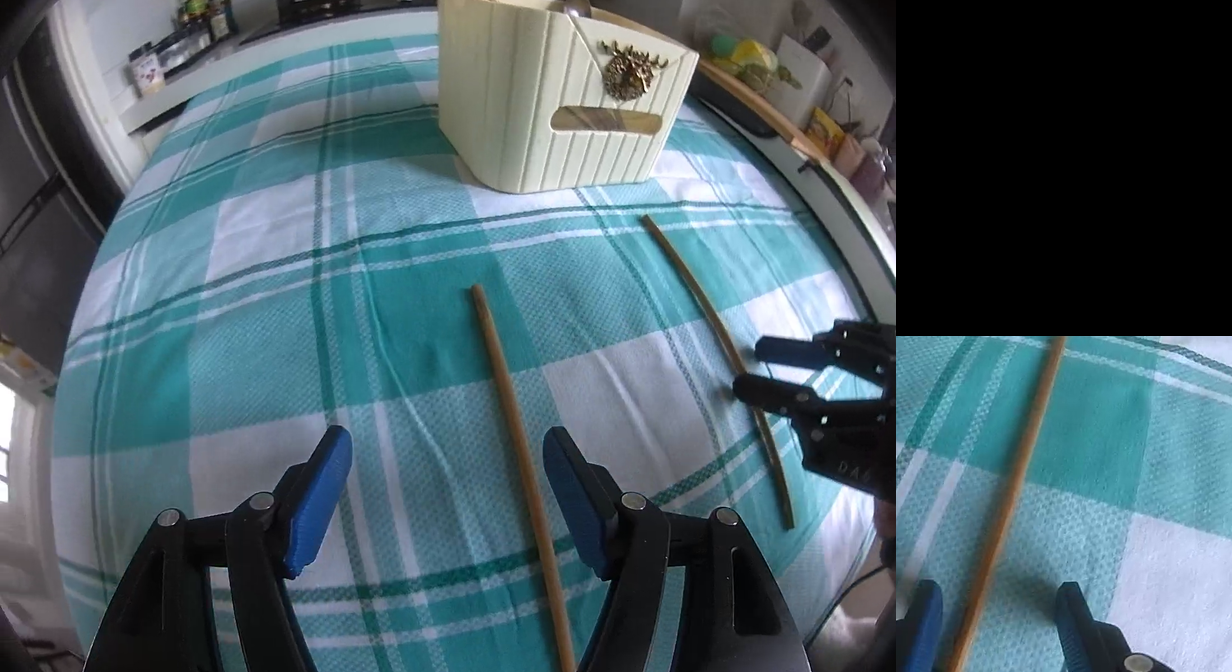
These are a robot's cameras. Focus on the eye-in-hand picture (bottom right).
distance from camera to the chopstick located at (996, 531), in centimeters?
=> 13.6 centimeters.
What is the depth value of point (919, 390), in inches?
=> It's 6.1 inches away.
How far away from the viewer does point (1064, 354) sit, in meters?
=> I'd say 0.174 meters.
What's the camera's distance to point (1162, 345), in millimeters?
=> Maybe 186 millimeters.
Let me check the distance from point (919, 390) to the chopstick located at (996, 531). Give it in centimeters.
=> I'd say 7.4 centimeters.
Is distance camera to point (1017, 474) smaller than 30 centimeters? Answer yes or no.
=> Yes.
